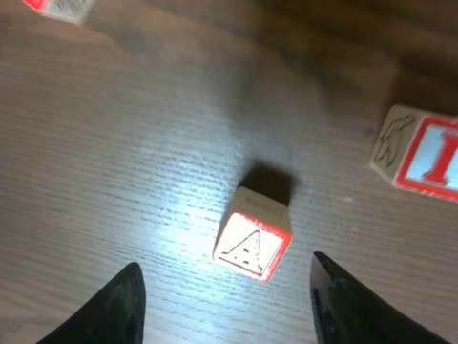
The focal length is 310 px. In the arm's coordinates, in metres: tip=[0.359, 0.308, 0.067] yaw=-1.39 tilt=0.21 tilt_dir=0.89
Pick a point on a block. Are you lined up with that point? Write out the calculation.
Block: at (434, 149)
Where the gripper would land: (232, 221)
Error right in the image ≈ 0.077 m
Error up in the image ≈ 0.036 m
Image right, in the arm's axes = (cos(yaw), sin(yaw)) = (cos(-1.39), sin(-1.39)) = (0.180, -0.984)
Image up, in the arm's axes = (-sin(yaw), cos(yaw)) = (0.984, 0.180)
Move = error right × image right + error up × image up = 0.077 × (0.180, -0.984) + 0.036 × (0.984, 0.180) = (0.049, -0.069) m
New position = tip + move = (0.359, 0.308) + (0.049, -0.069) = (0.408, 0.239) m
Length of the move = √(0.049² + (-0.069)²) = 0.085 m
Lined up (within 0.02 m)? 0.085 ≥ 0.02, so no
